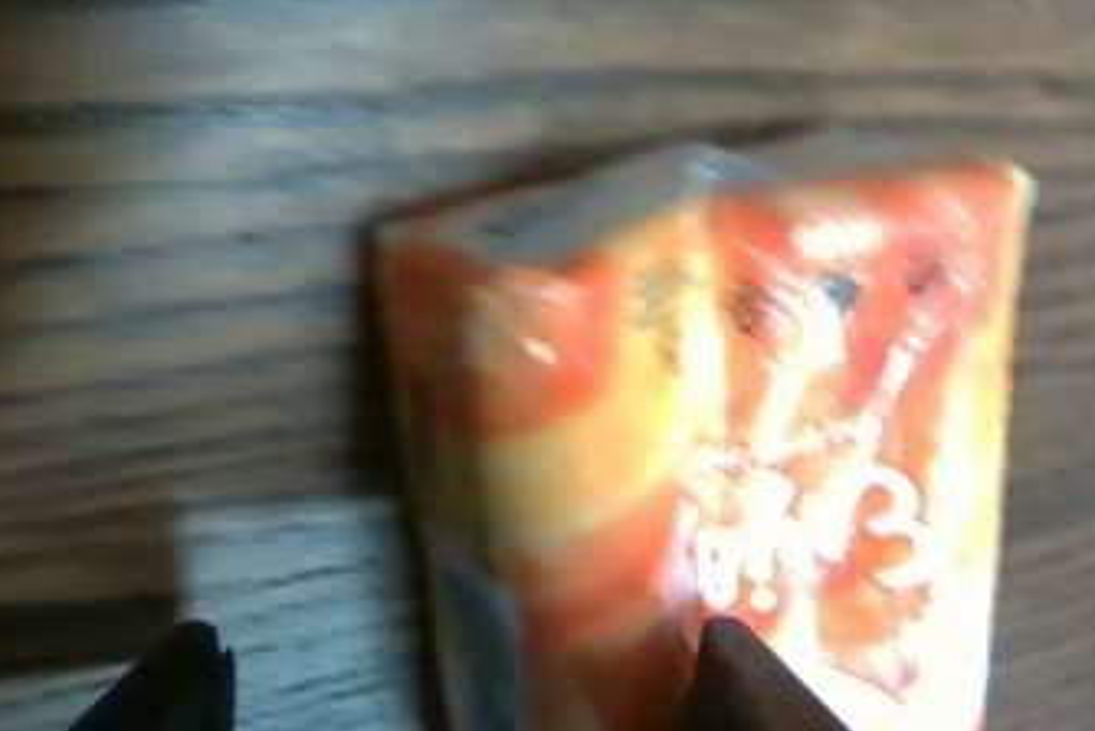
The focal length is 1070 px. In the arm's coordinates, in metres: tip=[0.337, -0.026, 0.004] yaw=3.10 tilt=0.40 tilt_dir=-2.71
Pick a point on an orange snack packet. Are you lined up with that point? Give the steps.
Orange snack packet: at (703, 329)
Spot straight below the gripper: (409, 643)
Gap right in the picture ~ 0.023 m
Gap up in the picture ~ 0.031 m
Picture right, in the arm's axes = (cos(yaw), sin(yaw)) = (cos(3.10), sin(3.10)) = (-0.999, 0.042)
Picture up, in the arm's axes = (-sin(yaw), cos(yaw)) = (-0.042, -0.999)
Move = gap right * picture right + gap up * picture up = 0.023 * (-0.999, 0.042) + 0.031 * (-0.042, -0.999) = (-0.024, -0.030) m
Goal = tip + move = (0.337, -0.026) + (-0.024, -0.030) = (0.313, -0.056) m
Length of the move = sqrt((-0.024)**2 + (-0.030)**2) = 0.038 m
Lined up (within 0.02 m)? 0.038 >= 0.02, so no
